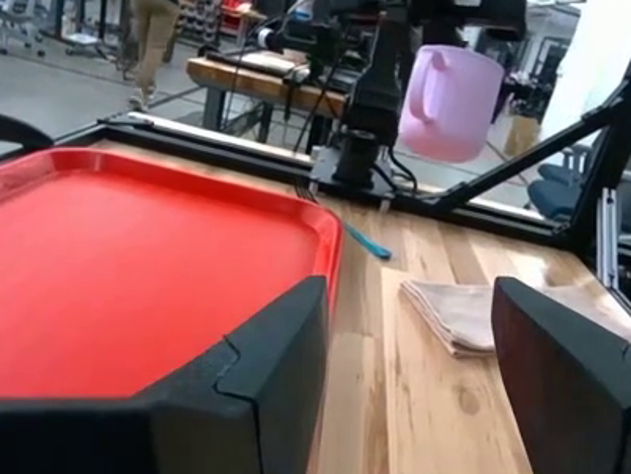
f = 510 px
Measure the width of the mug from the image. (Unit: mm)
=> Somewhere near 79 mm.
Straight-line distance, the mug at x=450, y=99 to the red tray at x=65, y=271, in mm?
=> About 349 mm, straight-line.
